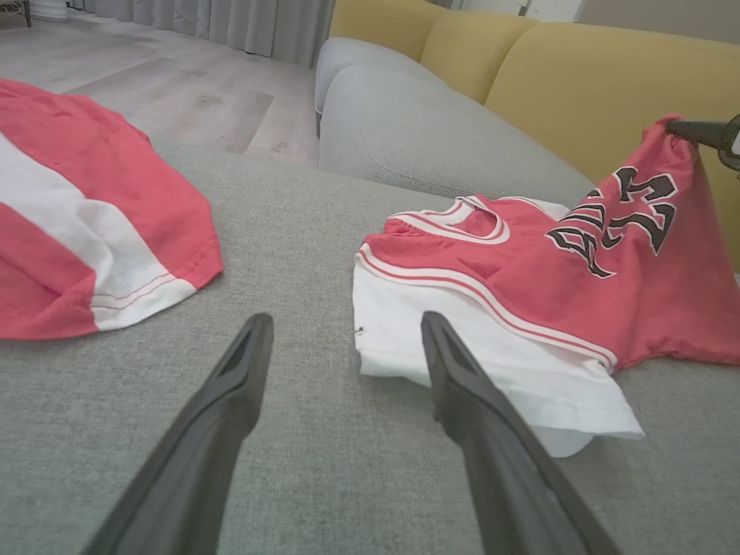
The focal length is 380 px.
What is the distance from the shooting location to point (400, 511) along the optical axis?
13.0 cm

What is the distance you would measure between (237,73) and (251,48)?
1.015 metres

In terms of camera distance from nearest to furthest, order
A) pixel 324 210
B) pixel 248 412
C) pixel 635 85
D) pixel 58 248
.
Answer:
pixel 248 412 < pixel 58 248 < pixel 324 210 < pixel 635 85

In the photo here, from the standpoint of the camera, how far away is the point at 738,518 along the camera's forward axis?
170 millimetres

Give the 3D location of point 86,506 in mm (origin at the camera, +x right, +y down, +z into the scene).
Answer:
(-86, 70, 103)

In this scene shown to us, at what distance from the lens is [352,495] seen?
0.130 meters

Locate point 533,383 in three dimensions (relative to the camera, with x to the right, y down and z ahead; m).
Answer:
(0.071, 0.047, 0.167)

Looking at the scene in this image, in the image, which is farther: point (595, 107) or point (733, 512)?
point (595, 107)

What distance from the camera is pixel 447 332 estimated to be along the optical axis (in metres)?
0.096

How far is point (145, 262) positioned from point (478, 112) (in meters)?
1.088

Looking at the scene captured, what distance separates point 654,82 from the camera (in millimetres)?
823

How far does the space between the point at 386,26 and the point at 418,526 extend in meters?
2.815

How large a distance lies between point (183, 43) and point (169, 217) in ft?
10.560

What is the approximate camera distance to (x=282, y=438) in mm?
138

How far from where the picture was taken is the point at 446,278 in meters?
0.224

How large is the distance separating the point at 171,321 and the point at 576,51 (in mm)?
1311

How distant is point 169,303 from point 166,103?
1.740 meters

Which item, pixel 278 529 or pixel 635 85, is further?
pixel 635 85

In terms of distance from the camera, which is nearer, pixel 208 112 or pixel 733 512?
pixel 733 512

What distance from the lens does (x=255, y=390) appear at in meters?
0.082

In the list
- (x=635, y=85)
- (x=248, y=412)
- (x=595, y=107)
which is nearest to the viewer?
(x=248, y=412)

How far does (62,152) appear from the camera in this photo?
0.643ft

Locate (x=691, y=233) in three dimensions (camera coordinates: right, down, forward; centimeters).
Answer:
(25.2, -3.5, 30.5)
